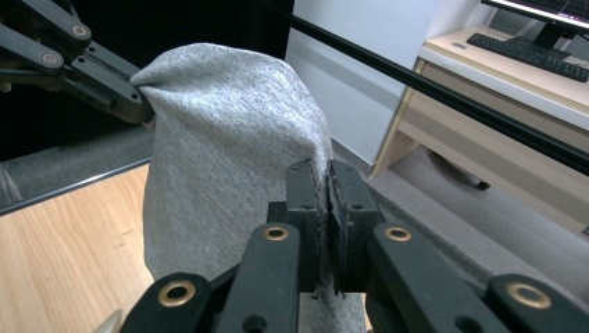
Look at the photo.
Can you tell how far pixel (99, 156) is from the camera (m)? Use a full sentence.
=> The depth at pixel (99, 156) is 1.47m.
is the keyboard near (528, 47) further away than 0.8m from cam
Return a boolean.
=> true
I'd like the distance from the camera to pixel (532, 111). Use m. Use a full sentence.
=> Pixel (532, 111) sits 1.01m from the camera.
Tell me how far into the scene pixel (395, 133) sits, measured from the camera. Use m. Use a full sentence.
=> The camera is separated from pixel (395, 133) by 1.48m.
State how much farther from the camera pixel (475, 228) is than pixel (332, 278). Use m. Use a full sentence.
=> Subtracting the depth of pixel (332, 278) from that of pixel (475, 228) gives 1.37m.
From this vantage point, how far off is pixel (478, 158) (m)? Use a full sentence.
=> Pixel (478, 158) has a depth from the camera of 1.23m.
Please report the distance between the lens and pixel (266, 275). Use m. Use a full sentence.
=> Measured from the camera, pixel (266, 275) is 0.06m away.
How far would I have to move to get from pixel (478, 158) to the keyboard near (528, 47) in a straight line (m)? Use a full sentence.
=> The estimated distance from the keyboard near (528, 47) to pixel (478, 158) is 0.51m.
